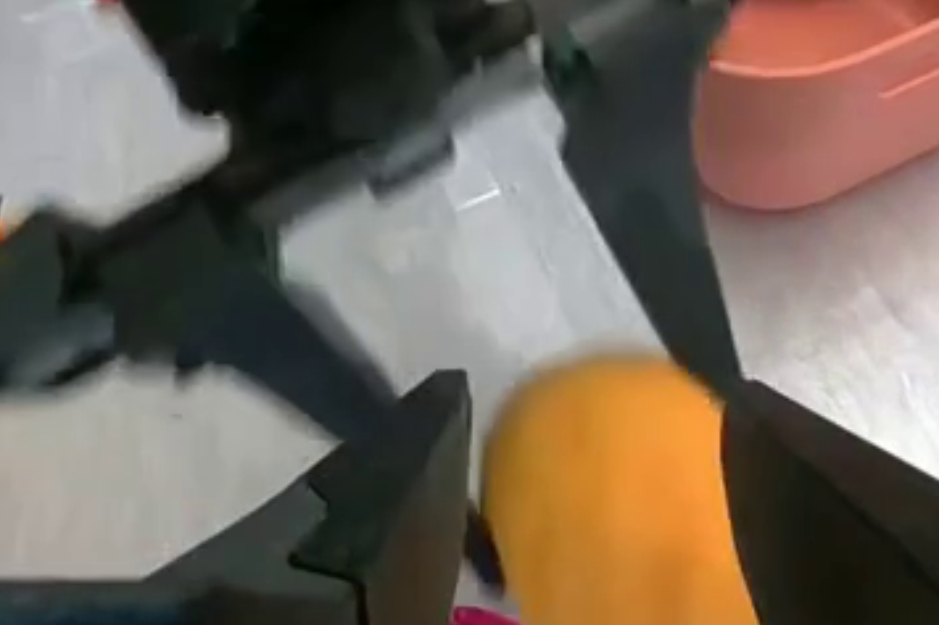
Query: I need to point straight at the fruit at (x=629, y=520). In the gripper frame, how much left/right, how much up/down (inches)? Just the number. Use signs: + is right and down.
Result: (0.2, 1.3)
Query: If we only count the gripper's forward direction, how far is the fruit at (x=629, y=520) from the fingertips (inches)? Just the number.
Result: 0.8
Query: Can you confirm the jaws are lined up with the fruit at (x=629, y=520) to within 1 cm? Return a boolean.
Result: False
